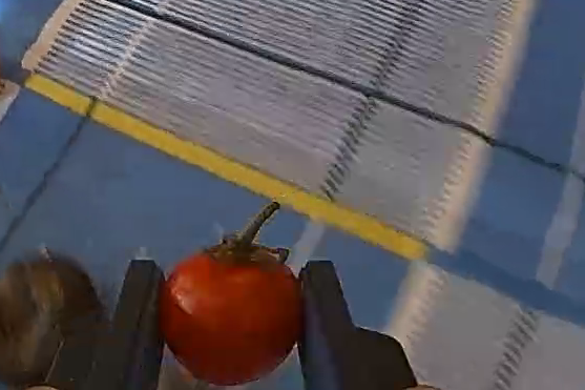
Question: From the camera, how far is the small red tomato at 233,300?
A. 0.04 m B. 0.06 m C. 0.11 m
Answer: C

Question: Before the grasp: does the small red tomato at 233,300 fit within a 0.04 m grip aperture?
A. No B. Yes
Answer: B

